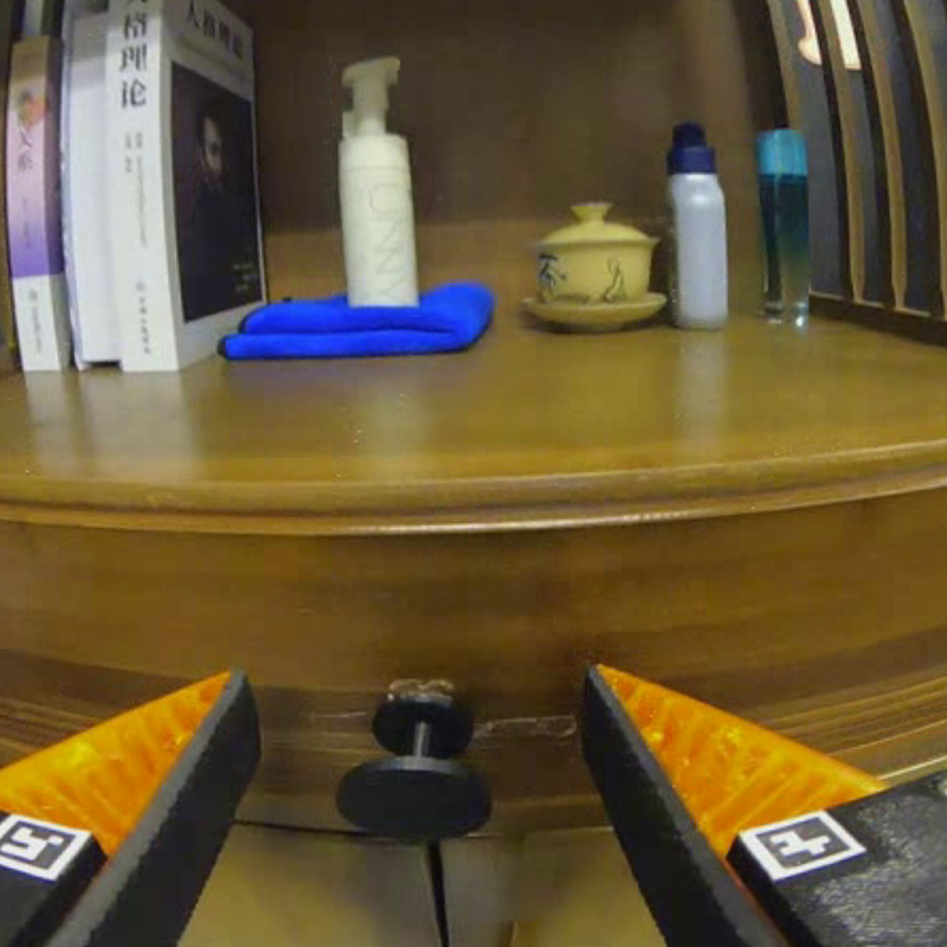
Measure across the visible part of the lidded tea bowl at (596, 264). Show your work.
True size ≈ 6.9 cm
Edge pixels: (535, 268), (652, 268)
Size in the image = 652 - 535 = 117 px
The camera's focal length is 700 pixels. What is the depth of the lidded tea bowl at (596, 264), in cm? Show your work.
Depth = focal length × true size / size in the image = 700 × 6.9 / 117 = 41.3 cm
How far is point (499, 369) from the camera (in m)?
0.30
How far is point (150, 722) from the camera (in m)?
0.12
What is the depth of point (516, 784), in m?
0.17
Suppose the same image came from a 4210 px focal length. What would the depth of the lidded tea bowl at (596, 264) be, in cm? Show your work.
Depth = focal length × true size / size in the image = 4210 × 6.9 / 117 = 248.3 cm
